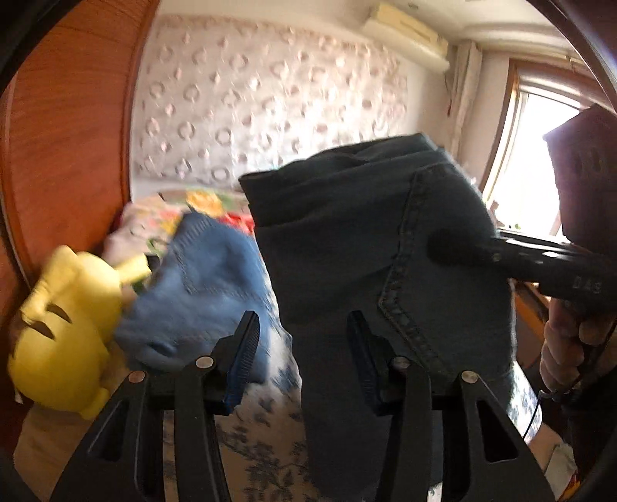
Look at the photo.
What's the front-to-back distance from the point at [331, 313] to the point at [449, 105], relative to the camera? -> Around 4.5 feet, I think.
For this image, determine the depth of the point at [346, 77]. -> Its depth is about 4.6 feet.
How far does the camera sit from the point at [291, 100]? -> Close to 4.8 feet.
